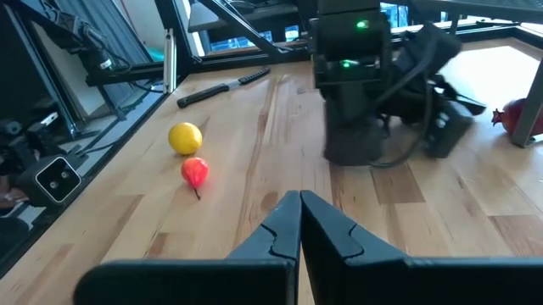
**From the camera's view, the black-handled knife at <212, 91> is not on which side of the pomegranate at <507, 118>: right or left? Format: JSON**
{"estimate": "right"}

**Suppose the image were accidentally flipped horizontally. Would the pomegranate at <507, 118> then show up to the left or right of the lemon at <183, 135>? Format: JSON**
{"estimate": "left"}

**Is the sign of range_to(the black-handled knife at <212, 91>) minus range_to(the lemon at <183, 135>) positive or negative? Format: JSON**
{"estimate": "positive"}

